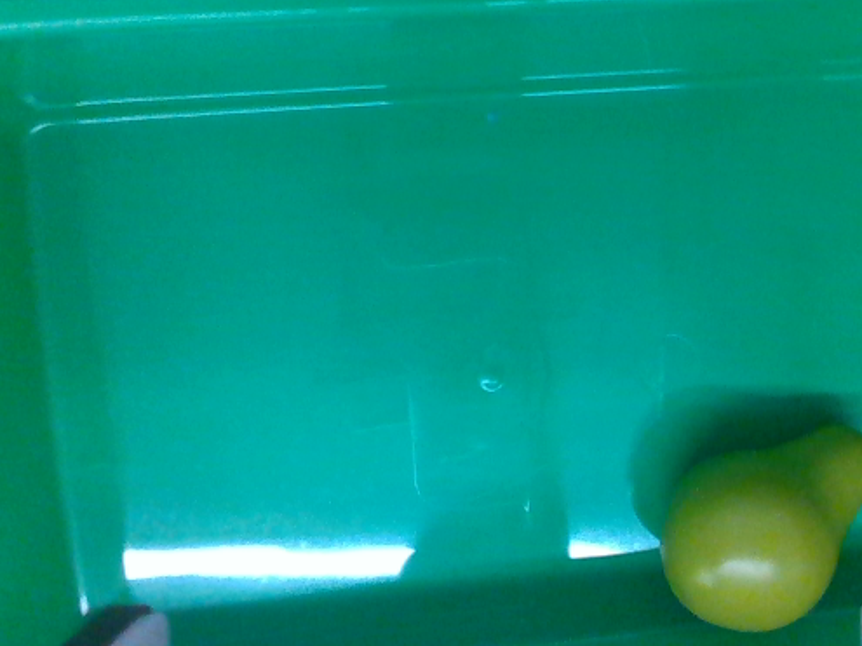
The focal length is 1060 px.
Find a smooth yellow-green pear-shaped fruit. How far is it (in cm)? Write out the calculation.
Position in the image: (756, 524)
Endpoints: (683, 481), (838, 551)
Size in the image = √((838 - 683)² + (551 - 481)²) = 170 px
Real size ≈ 6.1 cm
Distance from the camera = focal length · real size / size in the image = 1060 · 6.1 / 170 = 38.0 cm
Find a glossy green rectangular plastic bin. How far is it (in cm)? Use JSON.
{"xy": [370, 288], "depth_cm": 42.1}
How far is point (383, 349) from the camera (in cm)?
42.4
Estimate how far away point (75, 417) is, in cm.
41.1
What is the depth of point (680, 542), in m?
0.397
